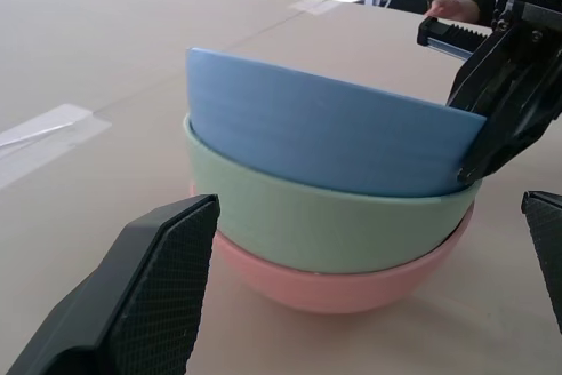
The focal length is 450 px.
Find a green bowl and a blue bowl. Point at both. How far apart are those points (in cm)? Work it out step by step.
Green bowl: at (299, 226), depth ≈ 16.5 cm
Blue bowl: at (294, 126), depth ≈ 14.8 cm
Difference across the image ≈ 3.5 cm
Depth difference = 16.5 - 14.8 = 1.7 cm
Total distance = √(difference across the image² + depth difference²) = √(3.5² + 1.7²) = 3.9 cm
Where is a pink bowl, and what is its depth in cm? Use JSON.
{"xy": [322, 293], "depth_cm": 18.1}
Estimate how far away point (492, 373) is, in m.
0.21
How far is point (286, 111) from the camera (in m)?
0.15
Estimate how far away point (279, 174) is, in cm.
15.8
